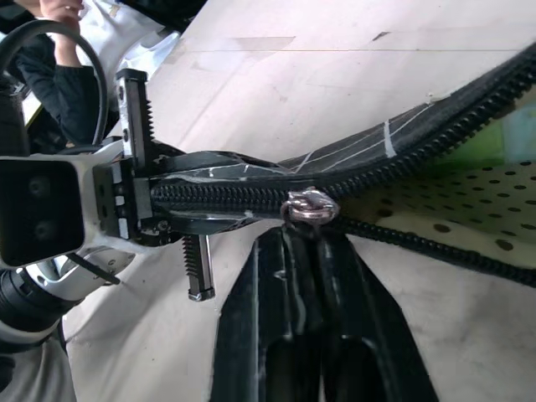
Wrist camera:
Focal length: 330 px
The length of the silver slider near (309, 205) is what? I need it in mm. 13 mm
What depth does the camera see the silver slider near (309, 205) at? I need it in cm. 7.7 cm
